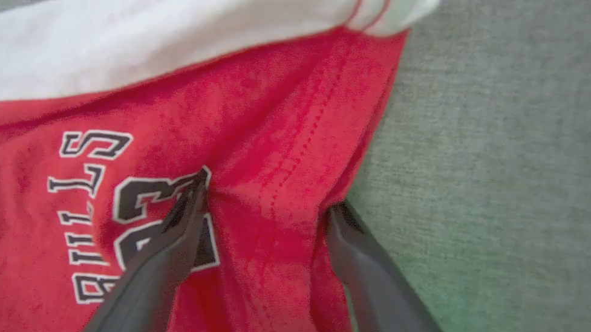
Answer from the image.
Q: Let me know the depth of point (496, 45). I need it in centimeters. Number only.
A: 8.7
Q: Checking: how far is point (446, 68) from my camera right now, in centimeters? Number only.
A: 9.2
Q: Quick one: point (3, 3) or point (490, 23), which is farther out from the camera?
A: point (3, 3)
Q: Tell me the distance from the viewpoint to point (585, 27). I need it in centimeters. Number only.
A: 8.4
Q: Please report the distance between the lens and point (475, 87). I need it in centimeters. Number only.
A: 9.1
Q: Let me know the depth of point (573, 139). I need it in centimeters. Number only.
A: 8.1
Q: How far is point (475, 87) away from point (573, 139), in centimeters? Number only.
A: 2.7
